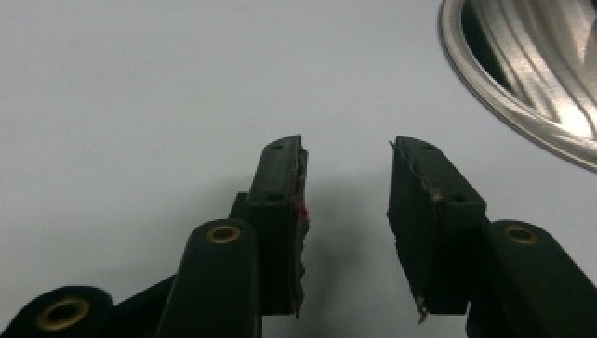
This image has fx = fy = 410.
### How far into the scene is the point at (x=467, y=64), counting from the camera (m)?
0.163 metres, roughly.

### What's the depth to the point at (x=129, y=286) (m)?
The camera is 0.114 metres from the point at (x=129, y=286).

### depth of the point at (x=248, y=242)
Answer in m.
Approximately 0.062 metres.

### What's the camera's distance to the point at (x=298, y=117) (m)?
The camera is 0.150 metres from the point at (x=298, y=117).

